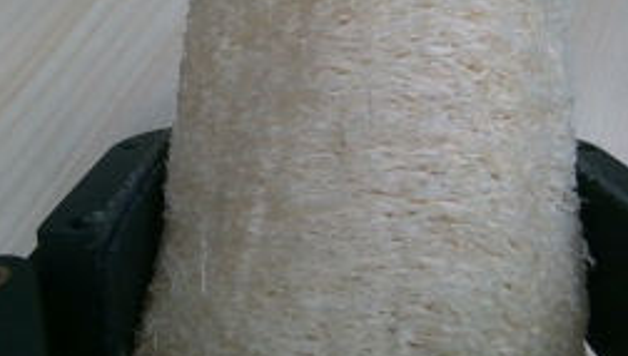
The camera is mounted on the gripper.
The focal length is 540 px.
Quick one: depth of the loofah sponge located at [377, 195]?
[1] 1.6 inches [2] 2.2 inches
[2]

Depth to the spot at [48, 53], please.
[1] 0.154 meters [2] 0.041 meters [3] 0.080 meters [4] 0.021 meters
[1]

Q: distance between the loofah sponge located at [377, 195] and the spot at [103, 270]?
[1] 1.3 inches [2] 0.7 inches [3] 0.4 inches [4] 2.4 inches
[1]

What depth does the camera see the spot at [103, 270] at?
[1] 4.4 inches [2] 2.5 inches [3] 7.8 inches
[2]

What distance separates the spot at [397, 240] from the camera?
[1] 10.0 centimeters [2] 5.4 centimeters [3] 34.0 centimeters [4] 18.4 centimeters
[2]

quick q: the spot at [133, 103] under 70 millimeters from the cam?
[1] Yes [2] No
[2]

